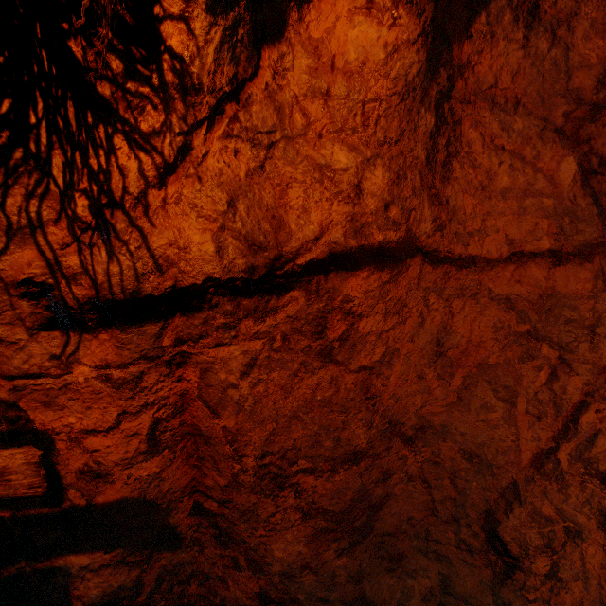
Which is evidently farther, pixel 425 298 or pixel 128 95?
pixel 425 298

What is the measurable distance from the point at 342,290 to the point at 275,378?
573 millimetres

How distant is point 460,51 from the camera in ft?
5.37

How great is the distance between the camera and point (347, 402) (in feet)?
5.37

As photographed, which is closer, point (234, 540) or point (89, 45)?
point (89, 45)

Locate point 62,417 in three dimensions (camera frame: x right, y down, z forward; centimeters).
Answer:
(-116, 55, 147)

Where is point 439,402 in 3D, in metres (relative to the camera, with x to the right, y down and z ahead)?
(0.85, 0.62, 1.89)

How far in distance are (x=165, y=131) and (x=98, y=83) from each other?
276 millimetres

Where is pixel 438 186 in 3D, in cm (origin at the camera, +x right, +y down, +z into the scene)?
(78, -67, 173)

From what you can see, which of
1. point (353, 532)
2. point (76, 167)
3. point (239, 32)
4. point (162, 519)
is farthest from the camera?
point (353, 532)

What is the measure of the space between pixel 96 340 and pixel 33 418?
49 cm

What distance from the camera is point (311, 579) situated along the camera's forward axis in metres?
1.72

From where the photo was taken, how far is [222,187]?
137cm

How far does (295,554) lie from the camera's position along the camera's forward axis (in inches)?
67.6

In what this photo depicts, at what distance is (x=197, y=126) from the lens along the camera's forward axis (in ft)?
4.20

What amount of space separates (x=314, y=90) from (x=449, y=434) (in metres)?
2.12

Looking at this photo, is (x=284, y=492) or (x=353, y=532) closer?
(x=284, y=492)

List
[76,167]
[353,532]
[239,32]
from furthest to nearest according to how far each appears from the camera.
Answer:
[353,532]
[76,167]
[239,32]

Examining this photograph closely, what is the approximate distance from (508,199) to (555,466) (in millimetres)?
1680

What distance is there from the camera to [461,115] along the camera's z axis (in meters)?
1.72

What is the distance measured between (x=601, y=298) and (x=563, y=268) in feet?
1.03

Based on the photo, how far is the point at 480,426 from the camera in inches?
75.5

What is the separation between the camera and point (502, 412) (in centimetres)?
192
